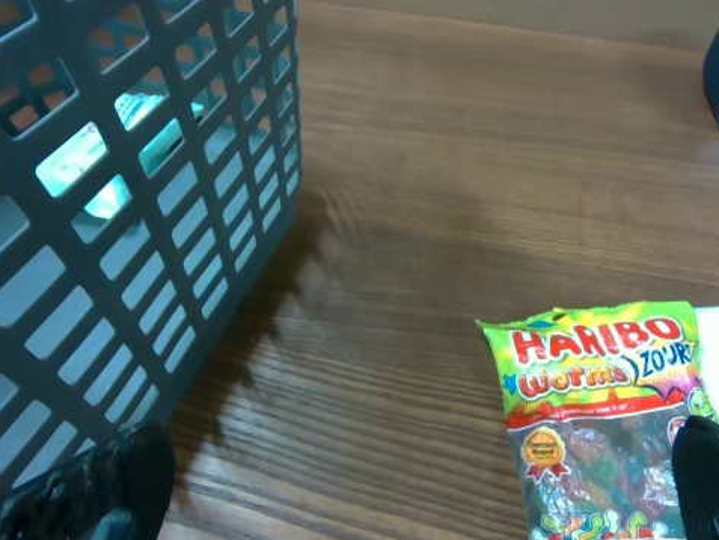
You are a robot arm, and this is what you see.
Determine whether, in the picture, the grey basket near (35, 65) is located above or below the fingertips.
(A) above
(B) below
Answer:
A
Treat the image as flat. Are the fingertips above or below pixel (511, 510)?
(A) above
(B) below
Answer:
A
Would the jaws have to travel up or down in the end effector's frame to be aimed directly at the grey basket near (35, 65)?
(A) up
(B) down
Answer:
A
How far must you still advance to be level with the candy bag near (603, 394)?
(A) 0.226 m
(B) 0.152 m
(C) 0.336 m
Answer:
B
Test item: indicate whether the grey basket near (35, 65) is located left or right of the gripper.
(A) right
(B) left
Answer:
B
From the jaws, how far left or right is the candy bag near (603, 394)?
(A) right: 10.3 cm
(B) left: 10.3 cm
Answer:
A
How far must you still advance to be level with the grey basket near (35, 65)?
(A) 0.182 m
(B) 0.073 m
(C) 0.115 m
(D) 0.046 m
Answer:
B
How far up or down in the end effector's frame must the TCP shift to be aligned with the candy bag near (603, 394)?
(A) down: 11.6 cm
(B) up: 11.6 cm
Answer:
A
